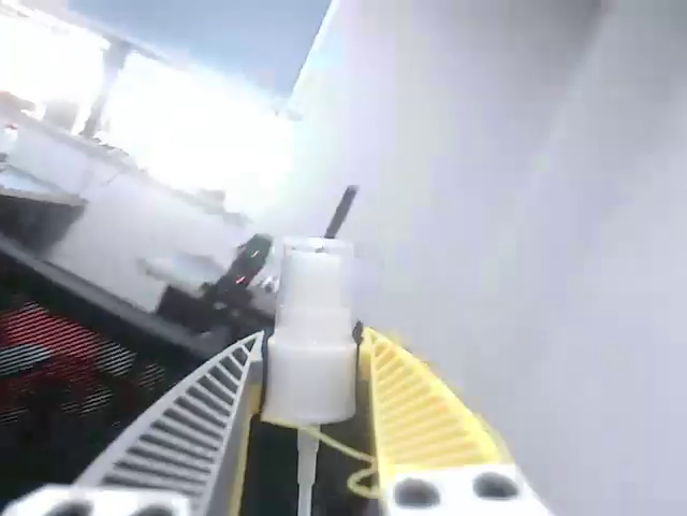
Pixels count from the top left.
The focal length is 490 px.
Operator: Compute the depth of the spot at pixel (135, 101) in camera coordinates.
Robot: From the viewpoint of this photo, the spot at pixel (135, 101) is 246.8 centimetres away.
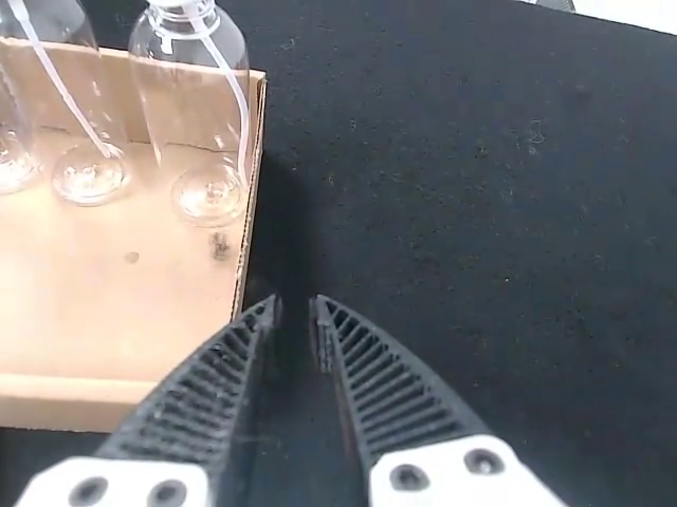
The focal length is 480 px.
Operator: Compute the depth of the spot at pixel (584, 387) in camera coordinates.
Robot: From the viewpoint of this photo, the spot at pixel (584, 387) is 24.6 centimetres away.
